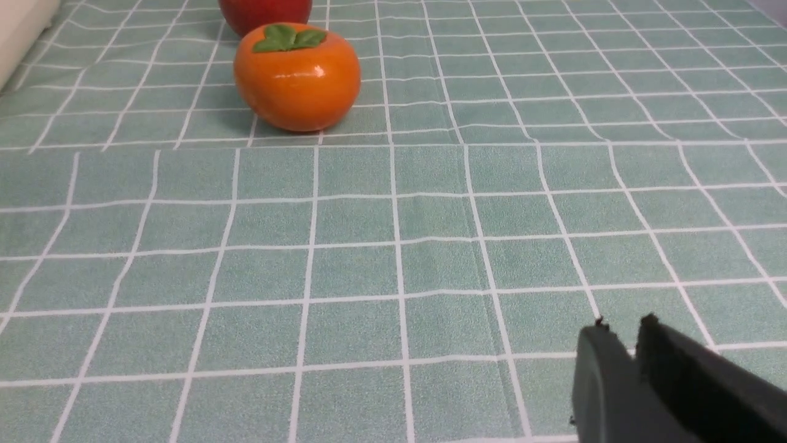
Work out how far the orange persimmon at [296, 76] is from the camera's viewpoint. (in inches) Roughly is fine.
14 in
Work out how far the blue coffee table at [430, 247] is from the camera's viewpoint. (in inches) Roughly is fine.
12 in
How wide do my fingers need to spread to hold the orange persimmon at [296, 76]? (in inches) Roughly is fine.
3 in
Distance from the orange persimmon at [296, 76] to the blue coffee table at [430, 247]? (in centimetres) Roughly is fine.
14 cm
